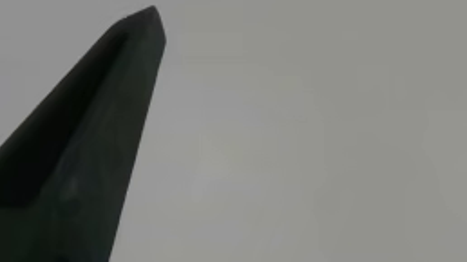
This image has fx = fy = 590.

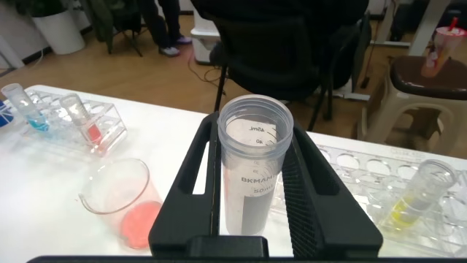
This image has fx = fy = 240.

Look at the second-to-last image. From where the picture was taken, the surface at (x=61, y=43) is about 0.347 m away.
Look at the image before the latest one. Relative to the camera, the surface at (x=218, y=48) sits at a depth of 0.328 m.
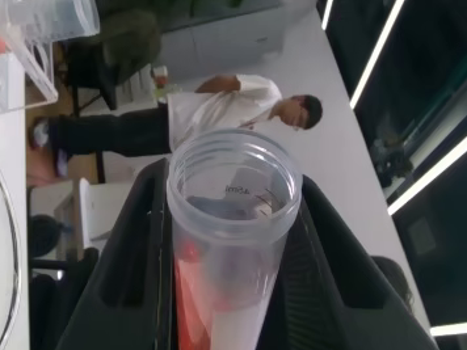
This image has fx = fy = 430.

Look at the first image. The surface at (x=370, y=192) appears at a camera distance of 0.255 m.
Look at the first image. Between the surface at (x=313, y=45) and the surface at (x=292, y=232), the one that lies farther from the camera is the surface at (x=313, y=45).
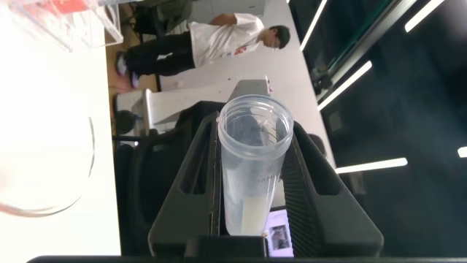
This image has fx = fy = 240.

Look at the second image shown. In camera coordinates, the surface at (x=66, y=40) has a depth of 2.569 m.
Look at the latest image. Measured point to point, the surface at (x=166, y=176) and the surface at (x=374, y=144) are 3.966 m apart.
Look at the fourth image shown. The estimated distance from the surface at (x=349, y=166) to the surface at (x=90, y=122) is 4.757 m.
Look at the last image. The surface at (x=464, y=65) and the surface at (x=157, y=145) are 3.688 m apart.
